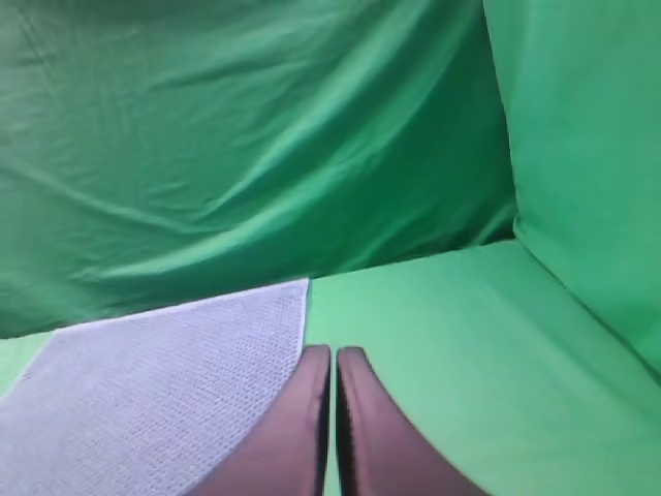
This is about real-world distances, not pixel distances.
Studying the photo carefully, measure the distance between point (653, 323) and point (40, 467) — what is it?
1.980 ft

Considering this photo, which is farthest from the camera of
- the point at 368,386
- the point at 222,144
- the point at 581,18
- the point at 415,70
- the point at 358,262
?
the point at 358,262

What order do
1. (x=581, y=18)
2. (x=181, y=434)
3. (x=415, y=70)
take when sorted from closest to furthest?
1. (x=581, y=18)
2. (x=181, y=434)
3. (x=415, y=70)

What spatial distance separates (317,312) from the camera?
66.9 cm

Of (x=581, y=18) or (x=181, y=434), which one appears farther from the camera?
(x=181, y=434)

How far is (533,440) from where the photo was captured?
42.6 centimetres

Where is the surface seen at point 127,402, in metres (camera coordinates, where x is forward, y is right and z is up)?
(0.598, -0.234, -0.193)

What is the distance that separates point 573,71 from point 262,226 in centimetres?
45.6

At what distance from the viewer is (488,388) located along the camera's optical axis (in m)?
0.49

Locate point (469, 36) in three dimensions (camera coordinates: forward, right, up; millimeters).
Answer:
(627, 171, 243)

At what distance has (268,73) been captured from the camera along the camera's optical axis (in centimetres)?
66.3

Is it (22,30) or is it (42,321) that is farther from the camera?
(42,321)

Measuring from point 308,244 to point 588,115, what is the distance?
0.43 metres

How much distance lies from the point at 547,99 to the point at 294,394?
504mm

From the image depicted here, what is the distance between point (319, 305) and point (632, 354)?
359 mm

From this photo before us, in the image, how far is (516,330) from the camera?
0.55m

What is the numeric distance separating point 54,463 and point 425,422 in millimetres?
386

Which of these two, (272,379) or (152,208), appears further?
(152,208)

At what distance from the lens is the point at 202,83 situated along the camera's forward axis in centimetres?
67.3

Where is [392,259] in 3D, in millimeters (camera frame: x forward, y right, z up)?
(777, 97, -36)

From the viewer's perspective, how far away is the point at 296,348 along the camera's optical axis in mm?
610

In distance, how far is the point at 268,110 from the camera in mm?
683

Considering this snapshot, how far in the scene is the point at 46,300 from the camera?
823 mm
